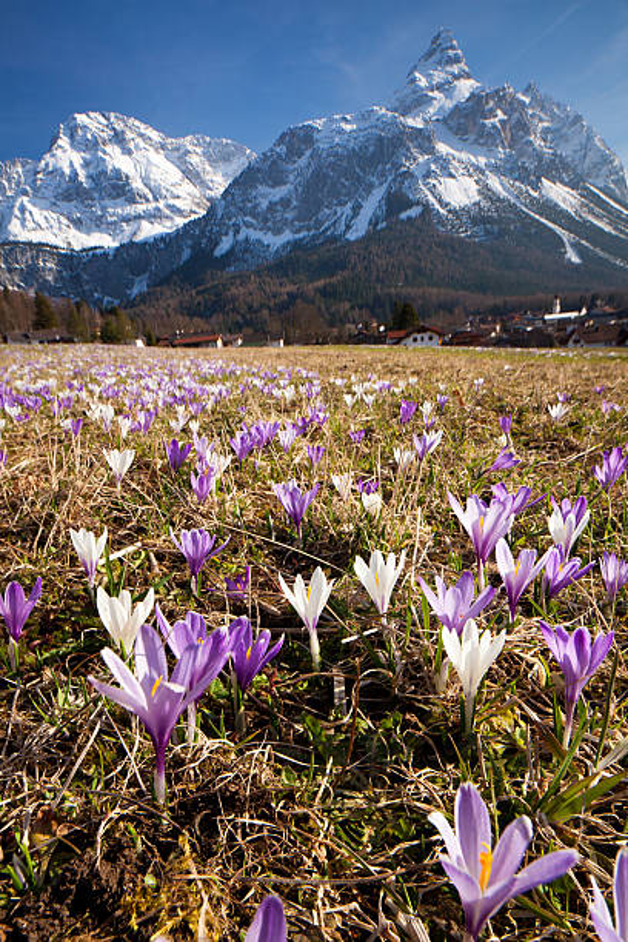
the crocus flower located at (153, 693) longest visible dimension (inches): 5
Euclidean the white crocus located at (471, 659)–the crocus flower located at (153, 693) (inches): 9
the crocus flower located at (153, 693) width (real) (inches): 3
